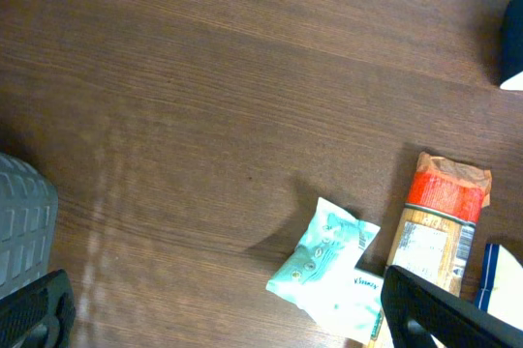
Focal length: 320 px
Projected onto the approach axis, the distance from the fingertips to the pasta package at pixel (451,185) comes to 24 cm.
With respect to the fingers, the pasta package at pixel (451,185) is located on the right.
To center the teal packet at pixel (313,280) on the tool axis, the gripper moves 9 cm to the right and 18 cm down.
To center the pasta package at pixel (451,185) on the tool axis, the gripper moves 25 cm to the right and 9 cm down.
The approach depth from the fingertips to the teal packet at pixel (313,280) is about 18 cm.
